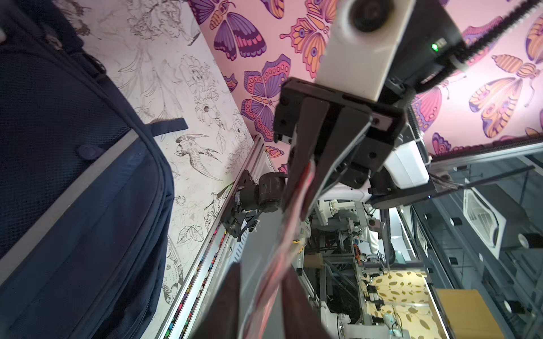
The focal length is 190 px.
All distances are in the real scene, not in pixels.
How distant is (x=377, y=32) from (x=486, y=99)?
2.384 ft

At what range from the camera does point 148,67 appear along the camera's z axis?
0.374 metres

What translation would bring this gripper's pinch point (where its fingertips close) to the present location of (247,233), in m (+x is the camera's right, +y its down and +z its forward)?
(-0.039, 0.130, 0.450)

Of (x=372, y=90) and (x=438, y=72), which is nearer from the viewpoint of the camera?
(x=372, y=90)

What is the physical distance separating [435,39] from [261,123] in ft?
2.008

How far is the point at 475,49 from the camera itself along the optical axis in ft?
0.521

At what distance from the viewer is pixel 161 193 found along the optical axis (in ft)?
0.680

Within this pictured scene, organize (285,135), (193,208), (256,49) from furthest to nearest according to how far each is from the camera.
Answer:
1. (256,49)
2. (193,208)
3. (285,135)

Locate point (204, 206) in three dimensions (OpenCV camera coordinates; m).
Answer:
(-0.126, 0.086, 0.428)

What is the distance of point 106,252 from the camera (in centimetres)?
17.0

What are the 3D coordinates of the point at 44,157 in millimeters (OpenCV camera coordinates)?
(-170, -6, 149)

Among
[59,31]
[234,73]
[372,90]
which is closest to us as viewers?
[372,90]

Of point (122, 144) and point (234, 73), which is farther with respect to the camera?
point (234, 73)

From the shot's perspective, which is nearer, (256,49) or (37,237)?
(37,237)

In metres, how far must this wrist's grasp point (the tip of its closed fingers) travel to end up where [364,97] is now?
0.135

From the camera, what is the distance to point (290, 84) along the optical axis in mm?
161

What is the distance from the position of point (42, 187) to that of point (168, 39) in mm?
414

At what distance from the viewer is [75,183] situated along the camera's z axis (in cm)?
15.7

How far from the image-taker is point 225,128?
0.568 meters

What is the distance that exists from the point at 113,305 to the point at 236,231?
322 mm

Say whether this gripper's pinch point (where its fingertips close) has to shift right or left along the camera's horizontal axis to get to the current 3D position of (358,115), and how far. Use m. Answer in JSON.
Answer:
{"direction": "right", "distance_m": 0.070}

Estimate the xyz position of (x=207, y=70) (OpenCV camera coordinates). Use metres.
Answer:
(-0.154, -0.258, 0.554)

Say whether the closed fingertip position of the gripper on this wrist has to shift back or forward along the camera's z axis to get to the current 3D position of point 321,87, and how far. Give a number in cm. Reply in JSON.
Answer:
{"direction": "forward", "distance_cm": 5.8}

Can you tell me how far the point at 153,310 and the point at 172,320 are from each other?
118 mm

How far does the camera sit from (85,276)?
157mm

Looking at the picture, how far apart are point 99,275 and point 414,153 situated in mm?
454

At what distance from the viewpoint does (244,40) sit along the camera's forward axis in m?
0.608
